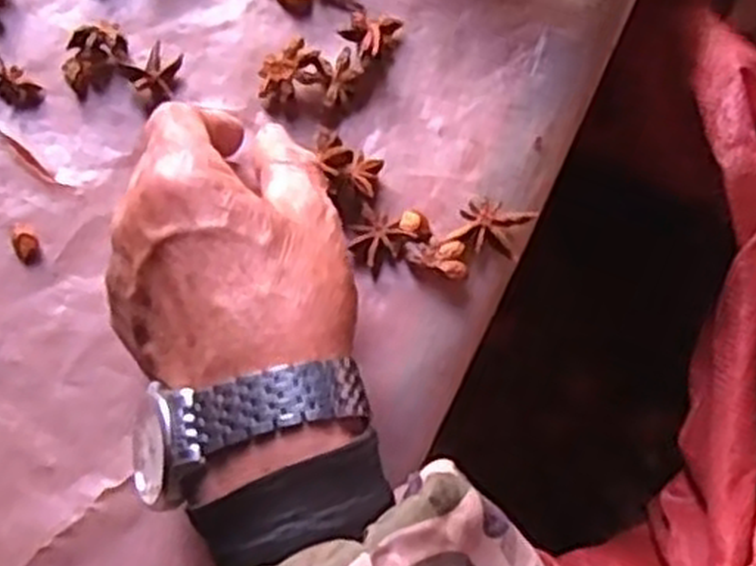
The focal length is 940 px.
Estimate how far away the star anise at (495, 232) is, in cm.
37.9
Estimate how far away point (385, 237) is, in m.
0.38
